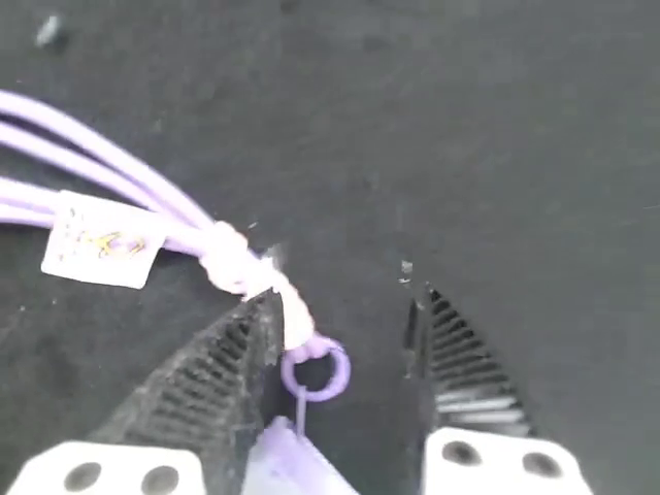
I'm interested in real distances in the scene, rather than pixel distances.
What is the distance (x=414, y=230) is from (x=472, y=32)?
8.0cm

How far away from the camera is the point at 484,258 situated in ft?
0.621

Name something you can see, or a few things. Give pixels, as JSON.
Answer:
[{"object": "knotted purple cord", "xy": [231, 260]}]

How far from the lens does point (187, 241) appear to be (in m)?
0.151

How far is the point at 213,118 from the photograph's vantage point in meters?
0.157

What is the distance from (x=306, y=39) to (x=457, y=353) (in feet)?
0.390

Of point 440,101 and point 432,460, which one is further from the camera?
point 440,101

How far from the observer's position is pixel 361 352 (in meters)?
0.177

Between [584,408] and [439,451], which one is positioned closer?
[439,451]

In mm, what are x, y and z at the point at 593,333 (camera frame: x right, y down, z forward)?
(118, 40, 207)

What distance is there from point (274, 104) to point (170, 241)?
5.9cm

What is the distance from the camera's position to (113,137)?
0.149 meters

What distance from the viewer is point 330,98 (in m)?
0.167

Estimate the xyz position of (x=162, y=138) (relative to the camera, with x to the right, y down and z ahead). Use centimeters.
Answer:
(-5.3, -3.4, 15.3)

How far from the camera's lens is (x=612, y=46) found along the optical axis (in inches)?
7.86

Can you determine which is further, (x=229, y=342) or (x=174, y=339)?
(x=174, y=339)

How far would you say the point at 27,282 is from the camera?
14.4 centimetres

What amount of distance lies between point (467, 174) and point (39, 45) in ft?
0.500
